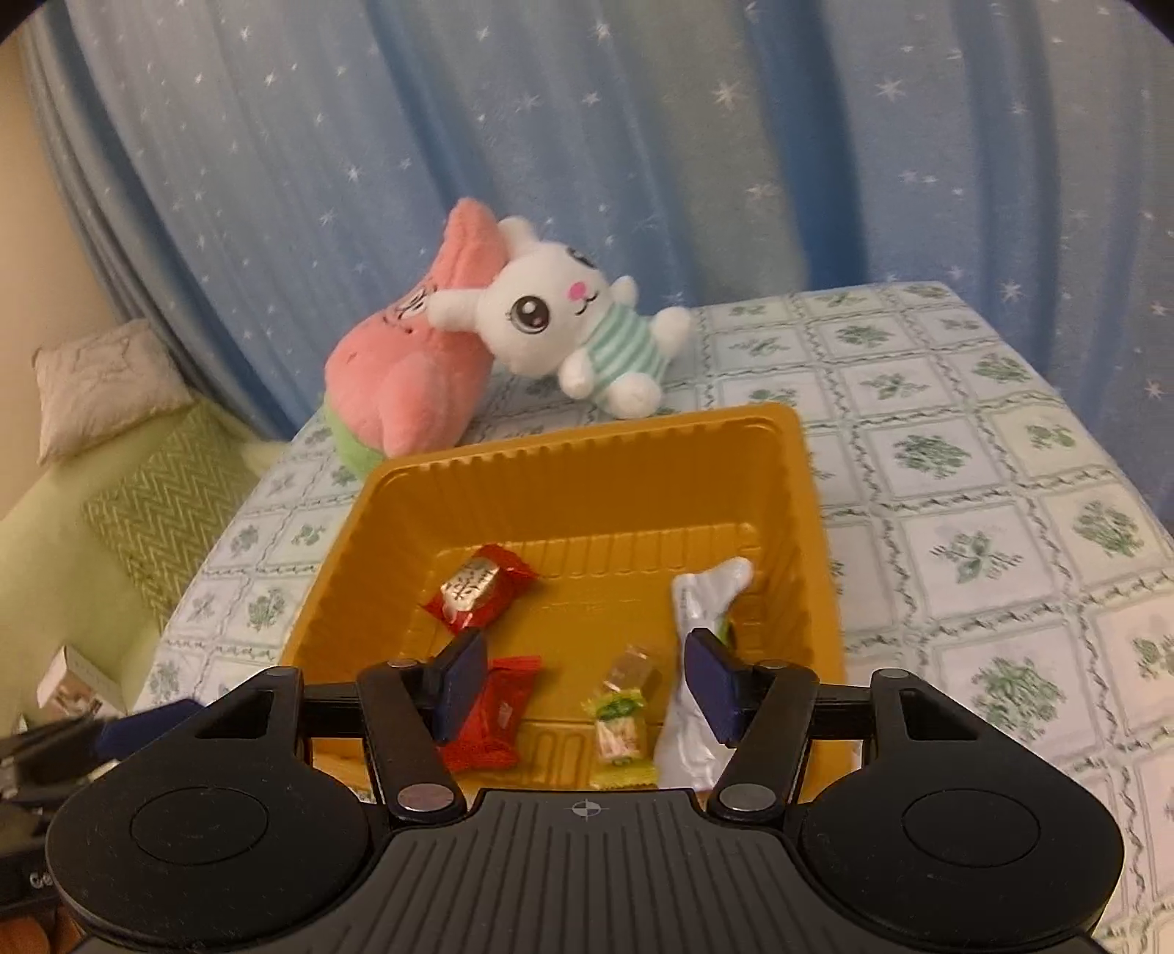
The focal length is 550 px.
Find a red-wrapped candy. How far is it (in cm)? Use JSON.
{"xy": [495, 574], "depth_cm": 30.7}
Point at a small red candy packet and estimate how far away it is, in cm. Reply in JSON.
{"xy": [483, 743], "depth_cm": 24.0}
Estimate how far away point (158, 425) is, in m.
1.00
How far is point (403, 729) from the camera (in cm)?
7.2
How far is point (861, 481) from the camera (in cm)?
31.6
